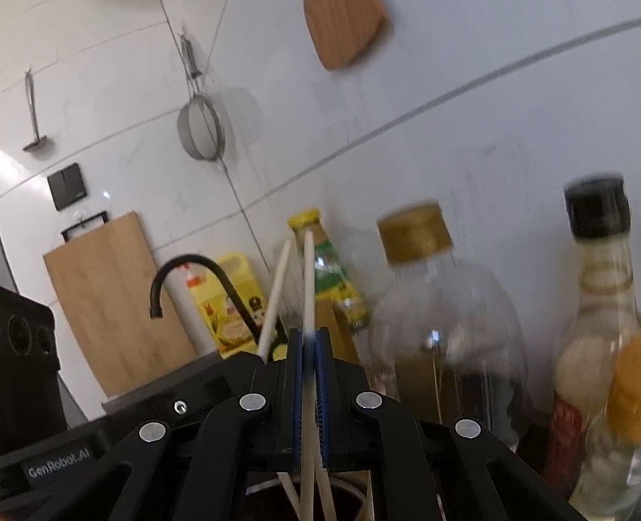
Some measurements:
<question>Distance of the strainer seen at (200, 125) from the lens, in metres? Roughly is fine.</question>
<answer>0.56 m</answer>
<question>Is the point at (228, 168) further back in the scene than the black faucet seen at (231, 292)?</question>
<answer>Yes</answer>
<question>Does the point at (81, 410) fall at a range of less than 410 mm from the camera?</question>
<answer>No</answer>
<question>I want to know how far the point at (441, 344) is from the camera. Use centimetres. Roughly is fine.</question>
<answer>14 cm</answer>
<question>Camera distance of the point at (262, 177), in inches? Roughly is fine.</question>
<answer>21 in</answer>
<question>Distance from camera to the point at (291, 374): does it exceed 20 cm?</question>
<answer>No</answer>
